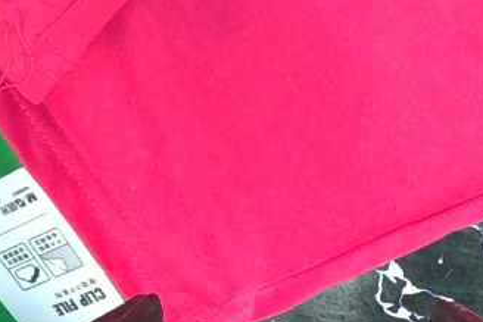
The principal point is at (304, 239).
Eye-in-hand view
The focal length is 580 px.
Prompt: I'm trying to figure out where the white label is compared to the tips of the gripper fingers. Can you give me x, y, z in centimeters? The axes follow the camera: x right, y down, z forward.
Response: (-11.6, -2.4, 7.6)

